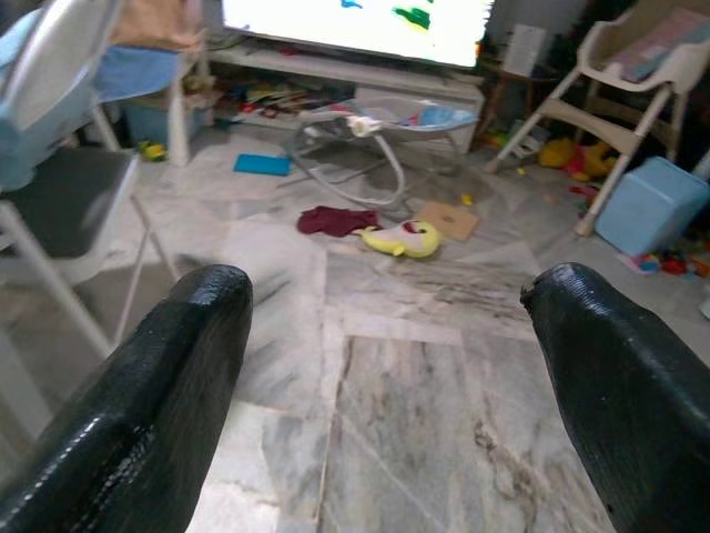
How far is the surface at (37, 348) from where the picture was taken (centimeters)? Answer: Around 96.1 cm.
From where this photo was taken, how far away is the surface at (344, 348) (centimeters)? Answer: Around 110.7 cm.
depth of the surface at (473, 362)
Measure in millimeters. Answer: Around 1141 mm.
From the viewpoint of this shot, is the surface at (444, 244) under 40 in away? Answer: No.
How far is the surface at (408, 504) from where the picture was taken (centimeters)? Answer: Around 84.5 cm.
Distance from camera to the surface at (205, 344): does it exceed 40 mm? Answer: Yes.
